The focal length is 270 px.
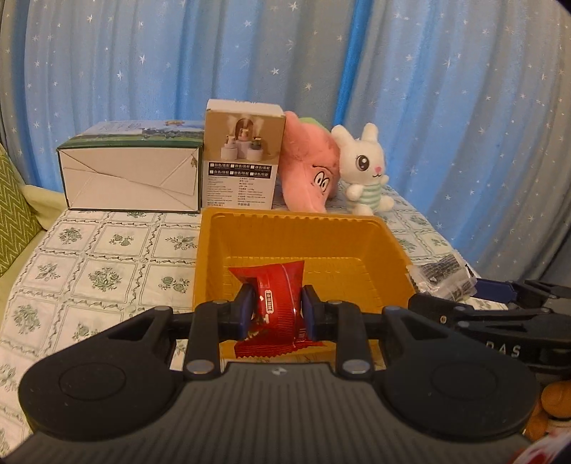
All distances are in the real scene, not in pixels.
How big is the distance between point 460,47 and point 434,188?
48.7cm

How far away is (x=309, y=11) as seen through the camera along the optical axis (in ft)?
1.600

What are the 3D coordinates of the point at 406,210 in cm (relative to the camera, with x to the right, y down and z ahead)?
(31.5, -3.8, 60.5)

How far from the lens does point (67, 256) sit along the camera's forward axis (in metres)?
0.310

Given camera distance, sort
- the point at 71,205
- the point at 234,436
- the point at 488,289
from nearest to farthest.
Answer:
the point at 234,436, the point at 488,289, the point at 71,205

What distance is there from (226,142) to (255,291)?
0.341m

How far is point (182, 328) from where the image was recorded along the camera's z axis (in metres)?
0.089

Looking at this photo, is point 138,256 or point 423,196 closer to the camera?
point 138,256

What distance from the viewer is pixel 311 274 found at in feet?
1.225

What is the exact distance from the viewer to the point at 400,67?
0.541 meters

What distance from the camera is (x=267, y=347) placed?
0.422 ft

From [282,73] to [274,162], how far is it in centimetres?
32.9

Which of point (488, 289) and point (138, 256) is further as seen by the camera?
point (138, 256)

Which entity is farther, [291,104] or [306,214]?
[291,104]

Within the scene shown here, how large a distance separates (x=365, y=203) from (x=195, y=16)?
68.5 cm

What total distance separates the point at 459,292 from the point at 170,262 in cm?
34.8

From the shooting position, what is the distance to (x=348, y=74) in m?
0.572

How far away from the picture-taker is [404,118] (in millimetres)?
667

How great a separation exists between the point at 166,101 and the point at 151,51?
0.163m

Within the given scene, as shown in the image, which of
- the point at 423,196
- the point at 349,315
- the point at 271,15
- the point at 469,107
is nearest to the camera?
the point at 349,315

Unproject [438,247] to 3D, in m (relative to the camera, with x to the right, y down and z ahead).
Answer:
(0.332, 0.046, 0.484)

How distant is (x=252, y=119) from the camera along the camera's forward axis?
0.409 m

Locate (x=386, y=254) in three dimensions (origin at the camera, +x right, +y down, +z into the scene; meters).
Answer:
(0.156, 0.042, 0.365)
